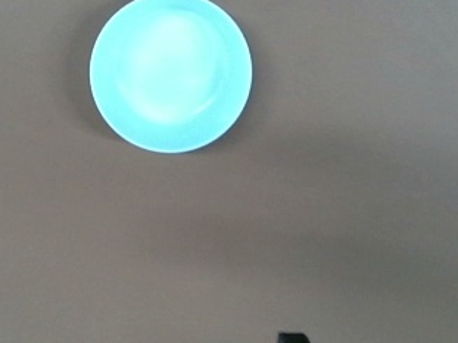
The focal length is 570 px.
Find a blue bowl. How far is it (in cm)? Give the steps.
Pixel: (168, 71)
Edge pixels: (89, 72), (252, 72)
Size in the image = 252 - 89 = 163 px
Actual size ≈ 12.2 cm
Depth = focal length * actual size / size in the image = 570 * 12.2 / 163 = 42.7 cm
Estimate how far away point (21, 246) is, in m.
0.501
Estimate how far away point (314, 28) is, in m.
0.455
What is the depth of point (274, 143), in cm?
47.6
